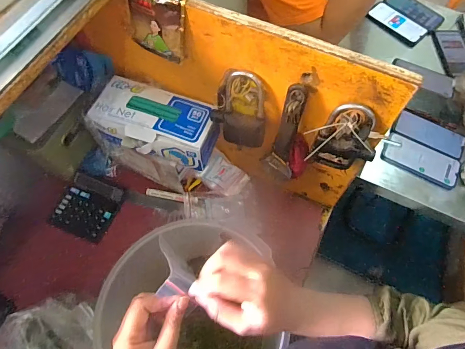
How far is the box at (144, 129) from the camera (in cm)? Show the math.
Endpoints: (92, 103), (215, 144)
Physical span: about 23.9 cm
Span in the image = sqrt((215 - 92)^2 + (144 - 103)^2) = 130 px
Focal length: about 340 px
Depth = focal length * physical span / span in the image = 340 * 23.9 / 130 = 62.5 cm
